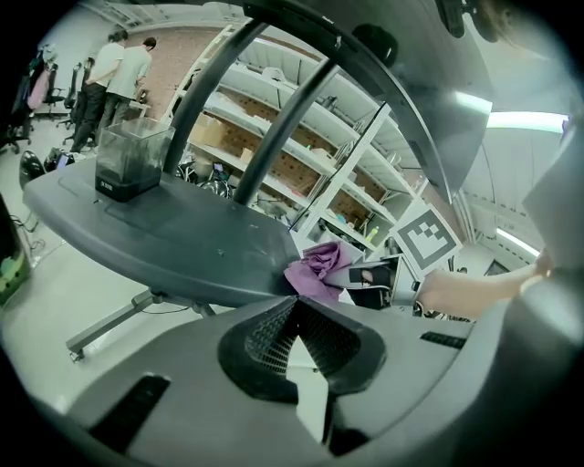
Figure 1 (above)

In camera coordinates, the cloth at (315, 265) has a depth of 20 centimetres.
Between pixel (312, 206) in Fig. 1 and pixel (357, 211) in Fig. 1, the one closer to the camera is pixel (312, 206) in Fig. 1.
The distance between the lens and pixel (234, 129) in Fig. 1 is 158 centimetres.
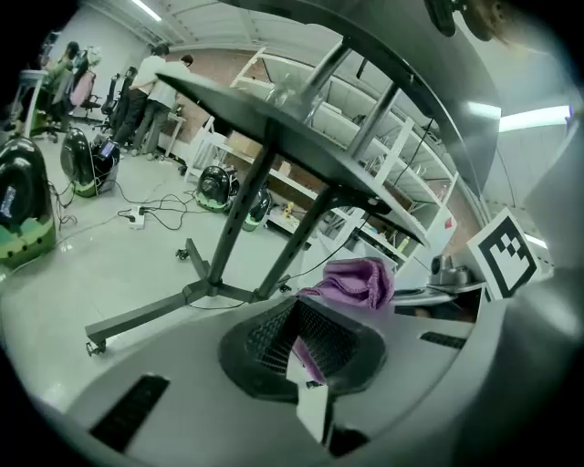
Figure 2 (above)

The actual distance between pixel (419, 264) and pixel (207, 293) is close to 228 centimetres.
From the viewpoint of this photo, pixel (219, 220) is 115 centimetres away.
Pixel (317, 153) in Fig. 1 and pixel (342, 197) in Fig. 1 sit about 80 centimetres from each other.
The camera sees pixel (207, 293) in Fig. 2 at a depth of 43 centimetres.
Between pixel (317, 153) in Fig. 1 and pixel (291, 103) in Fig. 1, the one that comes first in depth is pixel (291, 103) in Fig. 1.
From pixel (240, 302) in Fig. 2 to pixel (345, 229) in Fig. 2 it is 123 centimetres.
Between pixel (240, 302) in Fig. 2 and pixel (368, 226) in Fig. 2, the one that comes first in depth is pixel (240, 302) in Fig. 2.
